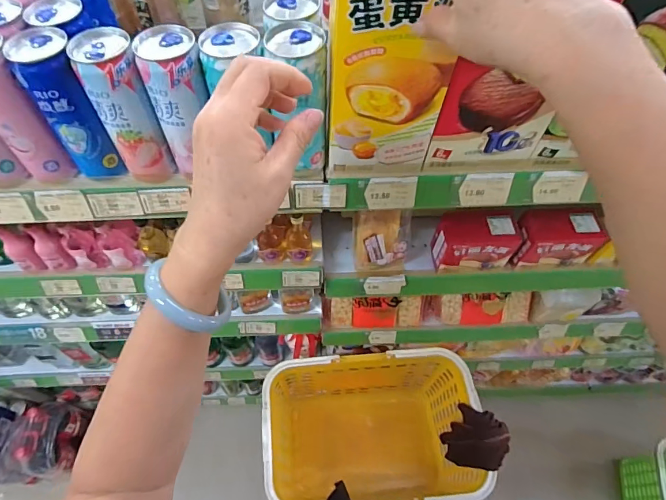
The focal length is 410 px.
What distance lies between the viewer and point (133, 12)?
537 mm

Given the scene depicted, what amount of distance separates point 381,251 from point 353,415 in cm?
56.7

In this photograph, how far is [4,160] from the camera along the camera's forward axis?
434 millimetres

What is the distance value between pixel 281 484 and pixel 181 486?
519mm

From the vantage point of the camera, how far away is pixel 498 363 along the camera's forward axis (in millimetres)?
1105

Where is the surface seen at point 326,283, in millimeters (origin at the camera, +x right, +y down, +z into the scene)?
(-13, 58, 683)

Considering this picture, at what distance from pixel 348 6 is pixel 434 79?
4.17 inches

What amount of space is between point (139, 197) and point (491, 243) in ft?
1.619

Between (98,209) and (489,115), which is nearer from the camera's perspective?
(489,115)

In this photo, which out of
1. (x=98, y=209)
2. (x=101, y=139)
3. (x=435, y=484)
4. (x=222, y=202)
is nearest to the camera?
(x=222, y=202)

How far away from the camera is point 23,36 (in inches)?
14.43

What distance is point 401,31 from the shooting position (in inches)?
13.27

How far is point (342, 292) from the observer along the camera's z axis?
0.688 m

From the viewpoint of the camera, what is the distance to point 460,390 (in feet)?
2.884

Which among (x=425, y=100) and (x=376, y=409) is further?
(x=376, y=409)

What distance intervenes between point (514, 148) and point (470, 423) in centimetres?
58.8

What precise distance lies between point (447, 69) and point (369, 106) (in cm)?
7.4

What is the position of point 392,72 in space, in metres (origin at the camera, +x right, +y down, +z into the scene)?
(0.051, -0.153, 0.368)

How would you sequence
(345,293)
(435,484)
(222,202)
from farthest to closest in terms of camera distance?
(435,484) → (345,293) → (222,202)

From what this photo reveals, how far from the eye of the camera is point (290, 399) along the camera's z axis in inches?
40.38

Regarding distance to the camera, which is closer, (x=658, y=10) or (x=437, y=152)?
(x=658, y=10)

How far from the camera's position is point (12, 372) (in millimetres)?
1057

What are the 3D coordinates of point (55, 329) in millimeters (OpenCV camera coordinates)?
(-565, 162, 789)
